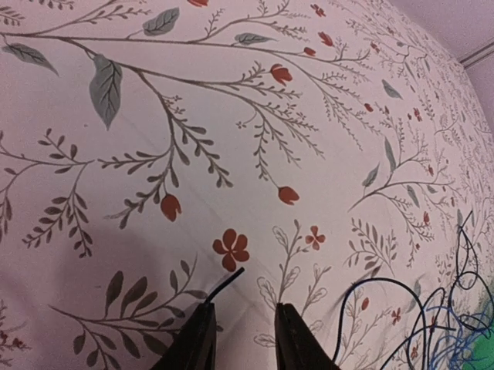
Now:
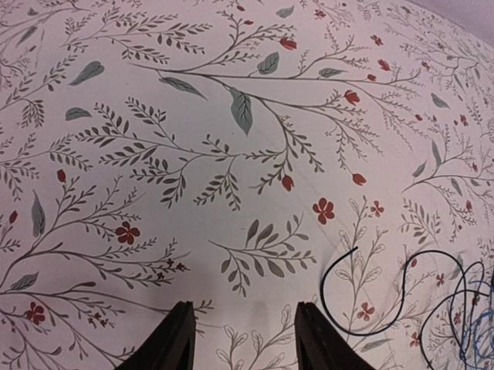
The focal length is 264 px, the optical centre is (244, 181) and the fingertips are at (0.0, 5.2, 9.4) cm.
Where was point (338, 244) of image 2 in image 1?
[257, 300]
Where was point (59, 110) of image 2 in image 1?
out of view
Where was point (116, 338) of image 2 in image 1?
out of view
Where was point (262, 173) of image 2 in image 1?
[127, 192]
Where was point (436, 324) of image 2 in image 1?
[391, 366]
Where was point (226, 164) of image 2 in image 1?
[71, 178]
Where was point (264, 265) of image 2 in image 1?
[138, 342]
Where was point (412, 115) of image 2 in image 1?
[361, 103]
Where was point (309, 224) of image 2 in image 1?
[207, 274]
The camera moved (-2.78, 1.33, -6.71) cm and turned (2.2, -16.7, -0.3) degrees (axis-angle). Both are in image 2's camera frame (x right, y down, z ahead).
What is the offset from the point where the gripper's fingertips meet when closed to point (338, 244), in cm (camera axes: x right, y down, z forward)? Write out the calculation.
Match in image 1: (257, 300)
Lens distortion: small
With the camera's turn undone = (257, 300) rotated by (-2.2, 16.7, 0.3) degrees = (338, 320)
Shift in y = 320 - 244 = 76 px
Pixels from centre = 320 - 181 = 139 px
Depth = (focal length × move down - pixels from centre × move ahead) / shift = (264 × 1.33 - 139 × (-6.71)) / 76 = (351.12 - (-932.69)) / 76 = 1283.81 / 76 = 16.9 cm
Right of the camera ≈ 6.4 cm
Down from the camera ≈ 4.3 cm
From the fingertips = (right, down, depth) - fingertips = (6.4, 4.3, 16.9) - (0.0, 5.2, 9.4) = (6.4, -0.9, 7.5) cm
Would closing now pinch that exact spot? no
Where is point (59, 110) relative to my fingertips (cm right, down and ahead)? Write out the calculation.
Match in image 1: out of view, so can't triangulate
Depth by eye ≈ 16.3 cm
Right of the camera ≈ -14.2 cm
Down from the camera ≈ -5.4 cm
From the fingertips = (right, down, depth) - fingertips = (-14.2, -5.4, 16.3) - (0.0, 5.2, 9.4) = (-14.2, -10.6, 6.9) cm
Would closing now pinch that exact spot? no
